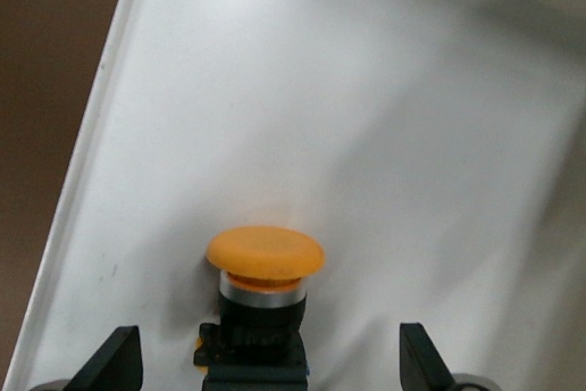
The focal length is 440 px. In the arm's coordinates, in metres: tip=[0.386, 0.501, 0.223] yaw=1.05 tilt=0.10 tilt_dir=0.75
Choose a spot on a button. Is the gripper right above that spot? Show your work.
Button: at (264, 290)
Going straight down, the gripper lands at: (270, 332)
Gap right in the image ≈ -0.002 m
Gap up in the image ≈ 0.028 m
Image right, in the arm's axes = (cos(yaw), sin(yaw)) = (cos(1.05), sin(1.05)) = (0.498, 0.867)
Image up, in the arm's axes = (-sin(yaw), cos(yaw)) = (-0.867, 0.498)
Move = gap right × image right + gap up × image up = -0.002 × (0.498, 0.867) + 0.028 × (-0.867, 0.498) = (-0.025, 0.012) m
Target = tip + move = (0.386, 0.501) + (-0.025, 0.012) = (0.361, 0.513) m
Distance to move = √((-0.025)² + 0.012²) = 0.028 m
Lined up (within 0.02 m)? 0.028 ≥ 0.02, so no
